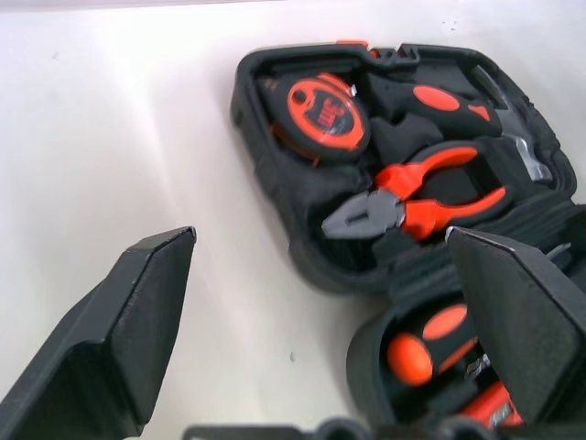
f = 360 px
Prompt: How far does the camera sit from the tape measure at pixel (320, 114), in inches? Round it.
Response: The depth is 8 in.

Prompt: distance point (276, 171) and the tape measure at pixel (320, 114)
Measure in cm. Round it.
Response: Just about 4 cm.

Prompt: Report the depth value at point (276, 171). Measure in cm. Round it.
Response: Looks like 18 cm.

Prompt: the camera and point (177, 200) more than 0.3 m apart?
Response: no

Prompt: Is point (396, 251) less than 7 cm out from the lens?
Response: no

